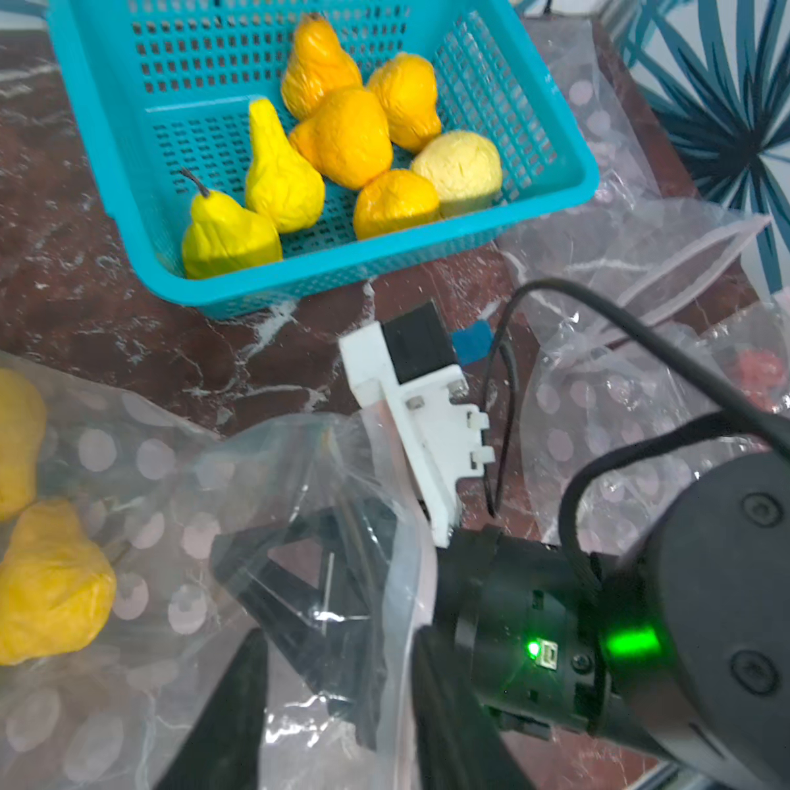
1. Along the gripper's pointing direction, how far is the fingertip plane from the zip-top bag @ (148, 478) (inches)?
7.4
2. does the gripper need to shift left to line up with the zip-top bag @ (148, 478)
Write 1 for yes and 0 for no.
1
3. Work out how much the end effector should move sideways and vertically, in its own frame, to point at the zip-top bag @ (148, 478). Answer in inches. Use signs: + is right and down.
[-5.3, 4.0]
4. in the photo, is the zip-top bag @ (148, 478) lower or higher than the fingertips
higher
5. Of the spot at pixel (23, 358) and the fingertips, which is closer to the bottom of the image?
the fingertips
